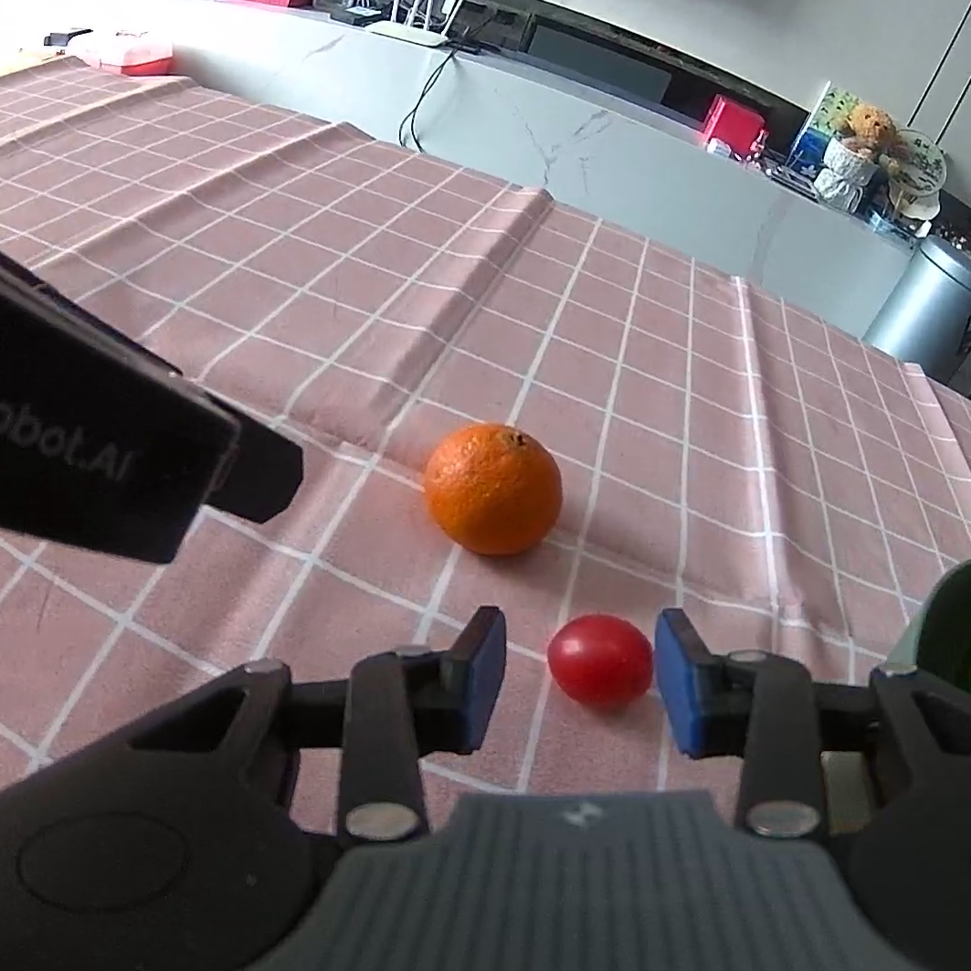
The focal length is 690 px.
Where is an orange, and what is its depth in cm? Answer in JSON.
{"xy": [490, 482], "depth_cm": 20.6}
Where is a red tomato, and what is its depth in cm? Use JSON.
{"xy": [602, 664], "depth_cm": 18.3}
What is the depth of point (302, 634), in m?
0.175
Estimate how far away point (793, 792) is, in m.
0.061
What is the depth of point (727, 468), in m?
0.315
